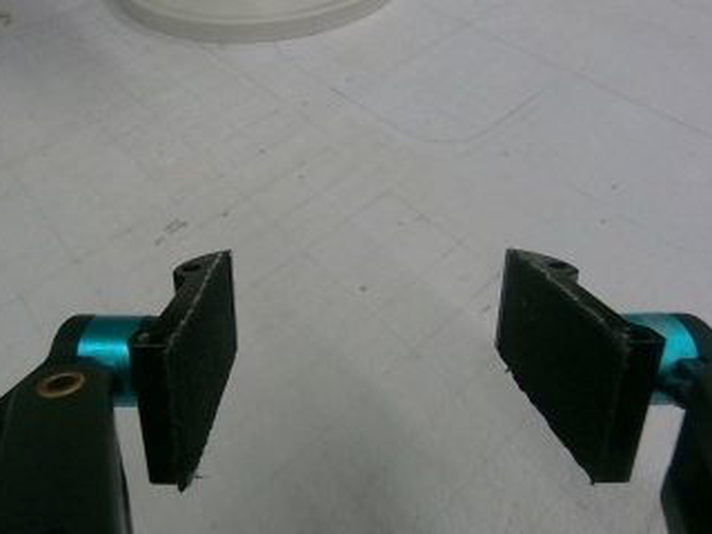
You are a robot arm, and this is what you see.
<question>I'd like to know the distance between pixel [170, 150] and pixel [537, 167]. (Unit: centimeters) Leave out the unit.</question>
<answer>16.7</answer>
<question>Compute the depth of pixel [550, 399] in camera coordinates. (Unit: centimeters) Leave out the unit.</question>
<answer>8.8</answer>
<question>closer one? pixel [359, 437] / pixel [537, 167]</question>
<answer>pixel [359, 437]</answer>
<question>What is the distance between the camera and pixel [170, 150]? (Unit: centimeters) Leave out the unit.</question>
<answer>22.2</answer>
<question>Is pixel [381, 232] nearer to the point the photo was taken from than pixel [272, 483]?</question>
<answer>No.</answer>
<question>Find the distance between pixel [219, 277] and the camera. (Unit: centimeters) Leave out the unit.</question>
<answer>9.4</answer>
<question>What distance is there between pixel [550, 399] and pixel [381, 232]? (Unit: centimeters) Leave out the unit.</question>
<answer>11.6</answer>
